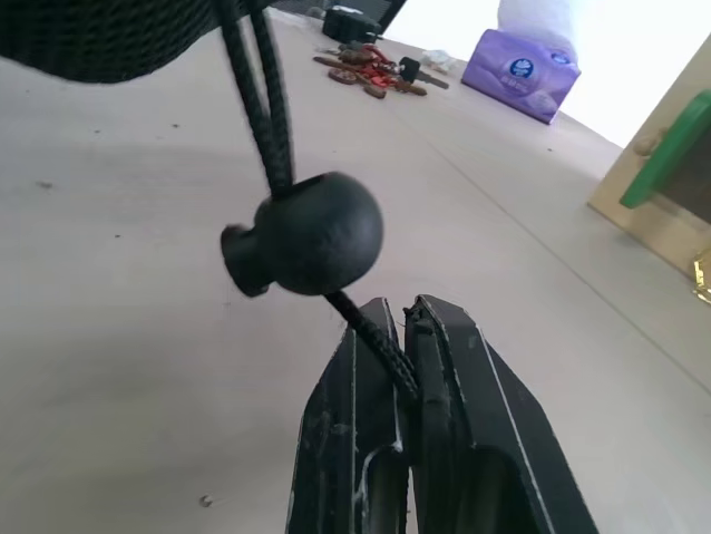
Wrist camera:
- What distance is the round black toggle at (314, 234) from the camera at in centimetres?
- I'd estimate 6.2 cm.
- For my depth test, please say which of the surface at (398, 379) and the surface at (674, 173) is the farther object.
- The surface at (674, 173) is more distant.
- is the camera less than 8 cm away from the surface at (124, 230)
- No.
